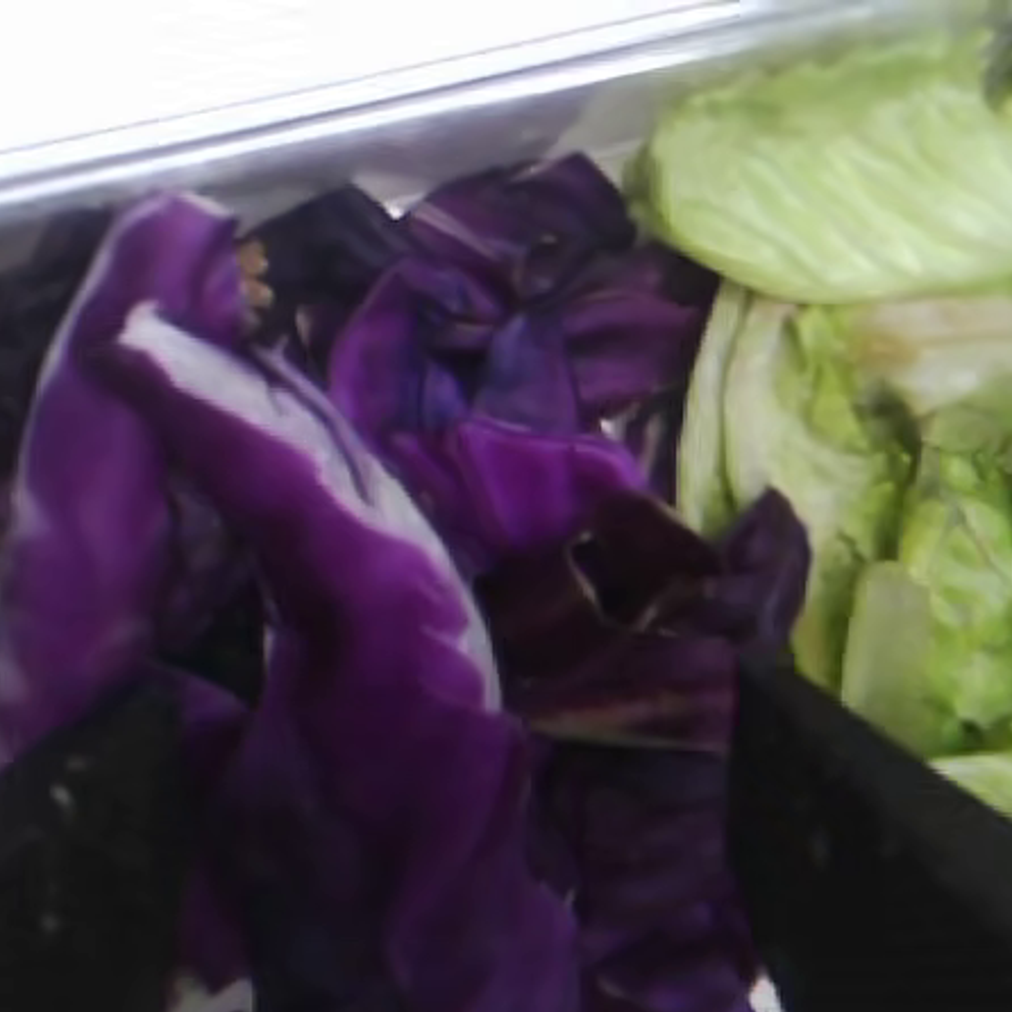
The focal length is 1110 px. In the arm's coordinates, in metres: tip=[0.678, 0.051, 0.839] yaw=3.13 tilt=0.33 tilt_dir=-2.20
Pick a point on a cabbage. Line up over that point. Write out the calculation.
Cabbage: pixel (915, 164)
Where the gripper would land: (447, 727)
Error right in the image ≈ 0.062 m
Error up in the image ≈ 0.067 m
Image right, in the arm's axes = (cos(yaw), sin(yaw)) = (cos(3.13), sin(3.13)) = (-1.000, 0.012)
Image up, in the arm's axes = (-sin(yaw), cos(yaw)) = (-0.012, -1.000)
Move = error right · image right + error up · image up = 0.062 · (-1.000, 0.012) + 0.067 · (-0.012, -1.000) = (-0.063, -0.066) m
Target = tip + move = (0.678, 0.051) + (-0.063, -0.066) = (0.615, -0.015) m
Distance to move = √((-0.063)² + (-0.066)²) = 0.091 m
Lined up to begin with (within 0.02 m)? 0.091 ≥ 0.02, so no
